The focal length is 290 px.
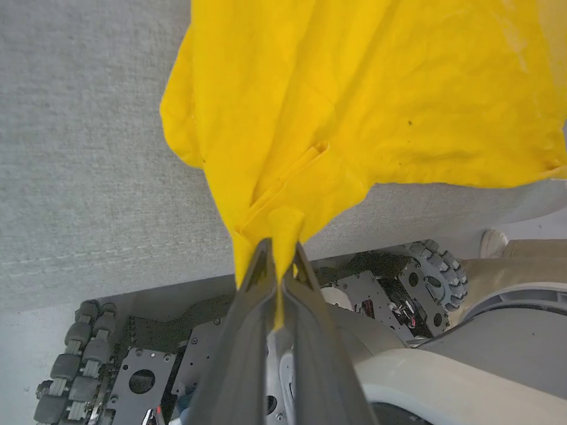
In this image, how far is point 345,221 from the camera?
200mm

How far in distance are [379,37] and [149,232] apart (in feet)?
0.516

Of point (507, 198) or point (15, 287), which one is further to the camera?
point (507, 198)

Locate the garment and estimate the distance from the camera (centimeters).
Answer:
(374,100), 16.6 centimeters

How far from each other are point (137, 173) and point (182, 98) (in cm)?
3.6

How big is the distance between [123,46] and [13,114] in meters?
0.046

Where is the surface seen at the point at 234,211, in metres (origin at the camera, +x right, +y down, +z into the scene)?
(-0.021, -0.001, 0.128)

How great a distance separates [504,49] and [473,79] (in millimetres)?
41

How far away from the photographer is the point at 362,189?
16.6cm

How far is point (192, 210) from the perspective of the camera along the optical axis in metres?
0.141

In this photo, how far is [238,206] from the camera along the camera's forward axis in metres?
0.129

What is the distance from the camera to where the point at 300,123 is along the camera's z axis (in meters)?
0.146

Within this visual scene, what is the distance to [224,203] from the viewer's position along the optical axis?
126mm

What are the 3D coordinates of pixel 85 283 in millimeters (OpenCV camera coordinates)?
(-86, 31, 127)

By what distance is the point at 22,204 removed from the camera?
0.352ft

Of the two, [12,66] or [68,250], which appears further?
[68,250]

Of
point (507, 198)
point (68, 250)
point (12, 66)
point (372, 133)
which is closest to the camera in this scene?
point (12, 66)

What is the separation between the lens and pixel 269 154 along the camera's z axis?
139mm
